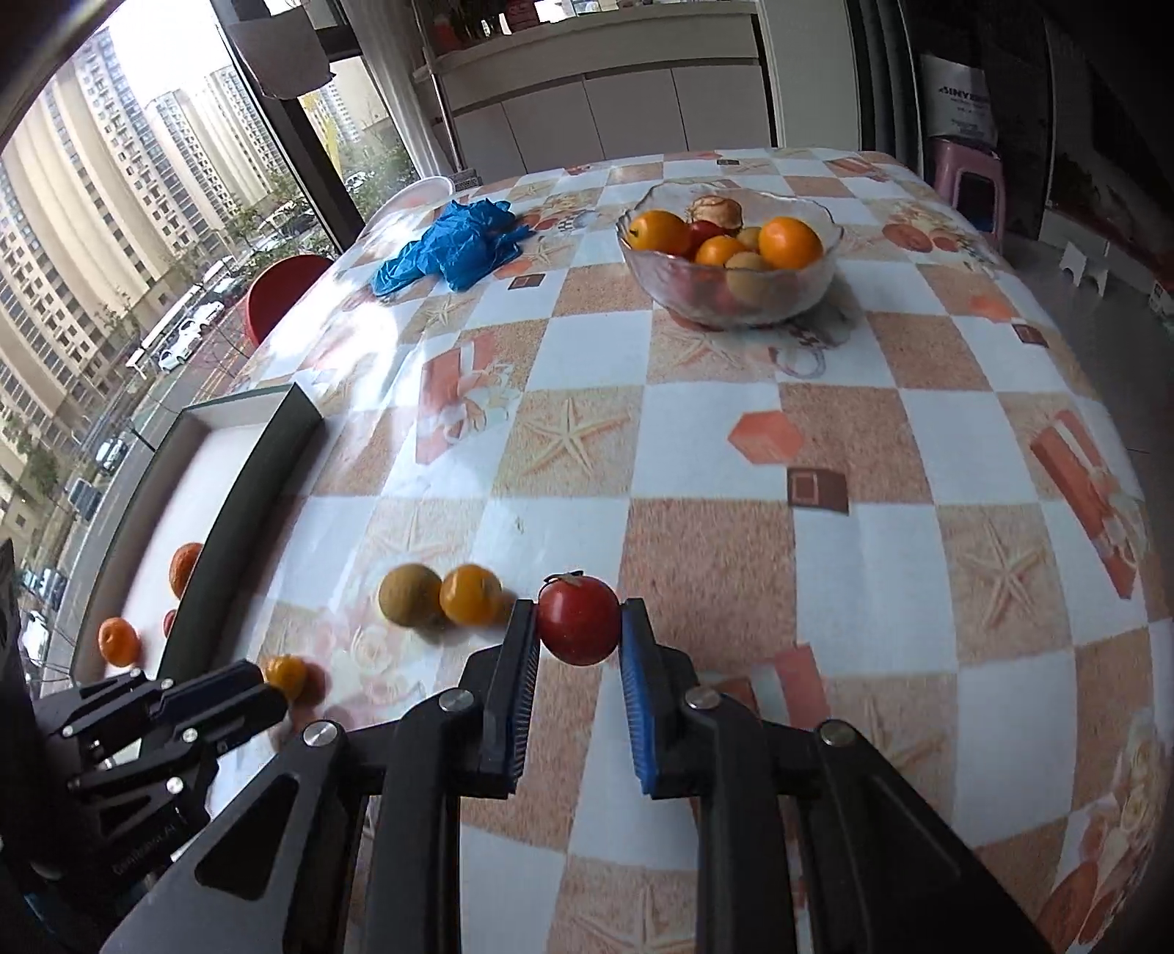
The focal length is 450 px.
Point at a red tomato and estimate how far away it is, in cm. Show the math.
Location: (577, 607)
Edges: (578, 571), (578, 665)
Span in the image = 665 - 571 = 94 px
Physical span ~ 2.5 cm
Distance = focal length * physical span / span in the image = 450 * 2.5 / 94 = 12.0 cm
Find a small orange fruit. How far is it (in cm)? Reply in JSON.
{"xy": [654, 230], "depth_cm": 20.5}
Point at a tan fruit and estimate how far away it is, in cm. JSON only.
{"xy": [409, 591], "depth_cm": 15.3}
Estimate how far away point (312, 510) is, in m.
0.226
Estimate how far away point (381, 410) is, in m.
0.256
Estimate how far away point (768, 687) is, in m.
0.124
